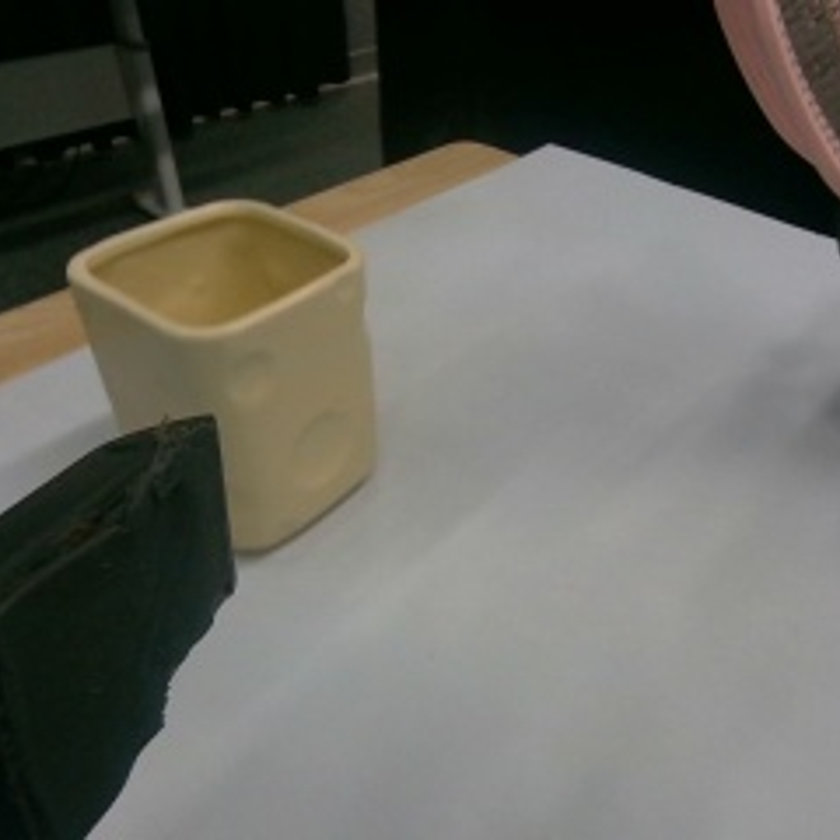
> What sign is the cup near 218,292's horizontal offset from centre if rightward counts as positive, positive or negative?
negative
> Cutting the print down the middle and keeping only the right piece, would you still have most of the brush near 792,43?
yes
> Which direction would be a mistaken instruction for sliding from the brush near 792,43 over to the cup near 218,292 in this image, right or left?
right
